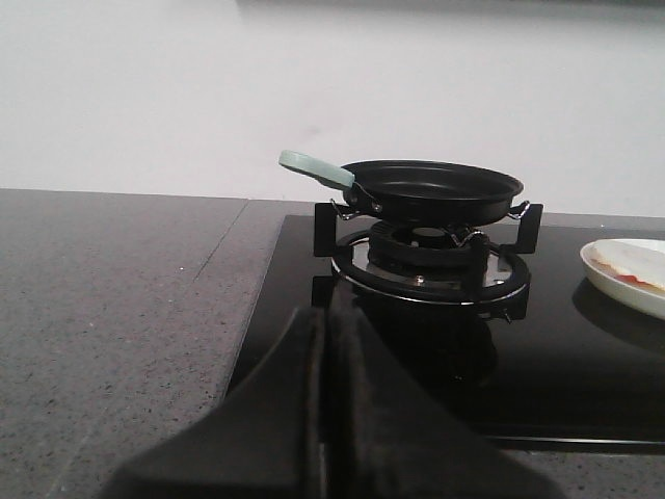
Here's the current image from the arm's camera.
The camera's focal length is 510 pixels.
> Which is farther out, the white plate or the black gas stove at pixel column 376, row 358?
The white plate.
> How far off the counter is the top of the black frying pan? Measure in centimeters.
Around 11.6 cm.
